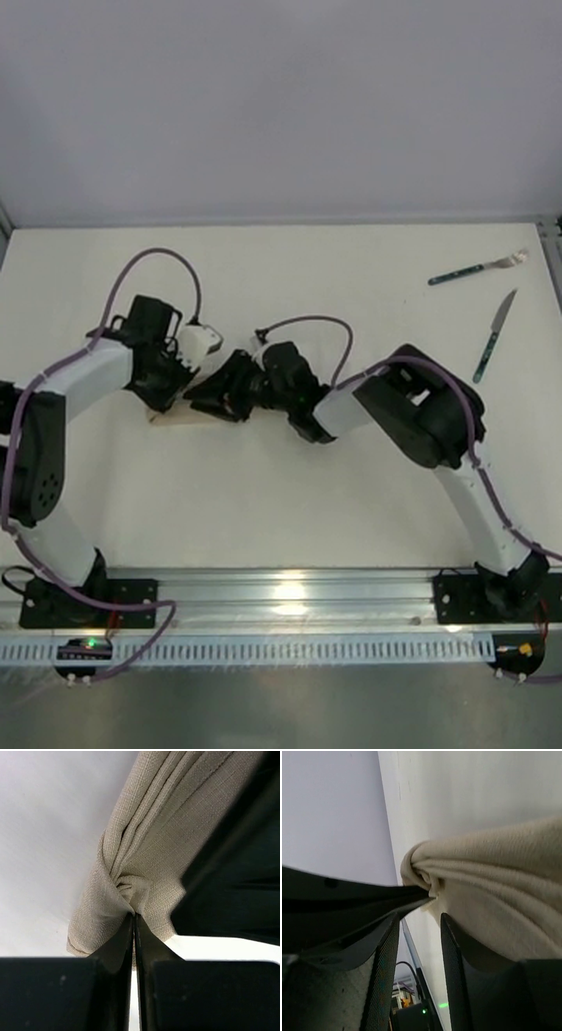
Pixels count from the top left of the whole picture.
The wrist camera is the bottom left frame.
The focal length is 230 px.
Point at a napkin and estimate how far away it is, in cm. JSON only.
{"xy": [143, 839], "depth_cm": 12.6}
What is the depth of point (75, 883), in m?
0.154
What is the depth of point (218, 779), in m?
0.112
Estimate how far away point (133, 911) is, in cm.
14.3
